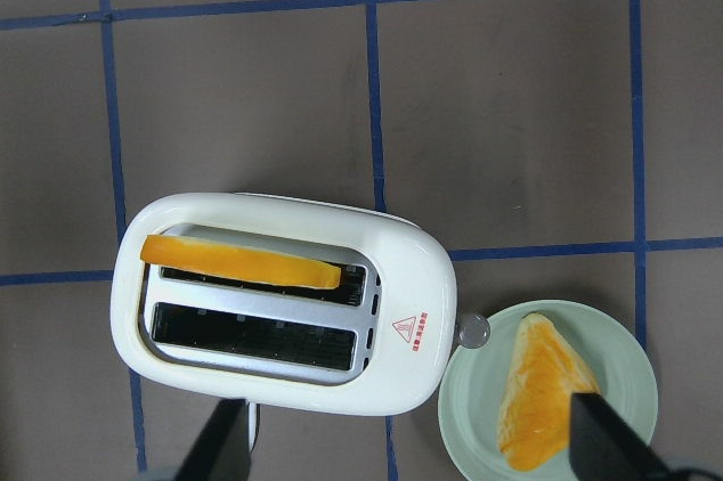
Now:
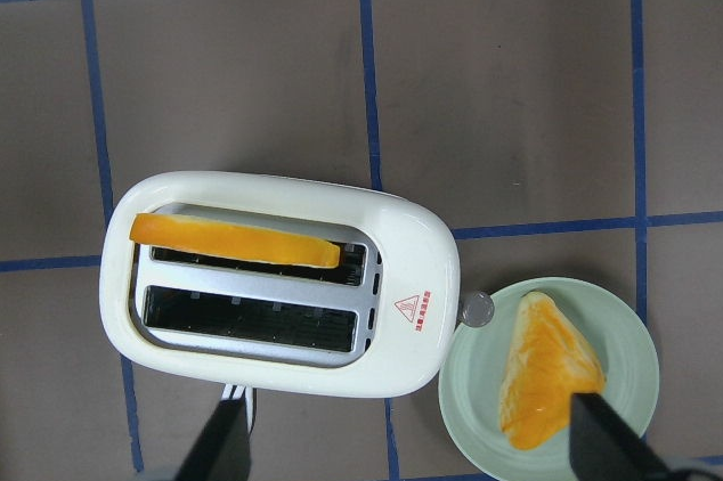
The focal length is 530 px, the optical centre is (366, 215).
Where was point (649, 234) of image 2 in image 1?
[648, 258]
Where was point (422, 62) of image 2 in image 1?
[426, 88]
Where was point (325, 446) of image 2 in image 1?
[326, 462]
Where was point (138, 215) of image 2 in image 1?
[148, 237]
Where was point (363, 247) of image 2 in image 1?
[363, 269]
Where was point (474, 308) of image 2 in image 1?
[471, 329]
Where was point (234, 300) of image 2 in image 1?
[239, 317]
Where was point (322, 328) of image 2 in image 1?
[323, 346]
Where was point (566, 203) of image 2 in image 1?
[566, 227]
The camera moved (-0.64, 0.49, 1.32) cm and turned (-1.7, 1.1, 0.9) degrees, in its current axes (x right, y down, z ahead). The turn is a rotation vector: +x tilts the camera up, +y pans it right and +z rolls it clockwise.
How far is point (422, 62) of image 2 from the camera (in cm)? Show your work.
Same point in image 1: (426, 88)
Lens distortion: small
With the camera's turn undone = (426, 88) rotated by (1.7, -1.1, -0.9) degrees = (414, 71)
Disparity in y = 71 - 62 = 9 px, too small to triangulate
Depth: about 47.0 cm
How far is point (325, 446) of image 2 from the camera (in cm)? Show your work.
Same point in image 1: (326, 462)
Lens distortion: small
With the camera's turn undone = (326, 462) rotated by (1.7, -1.1, -0.9) degrees = (320, 444)
Disparity in x = 320 - 325 = -5 px, too small to triangulate
Depth: about 50.6 cm
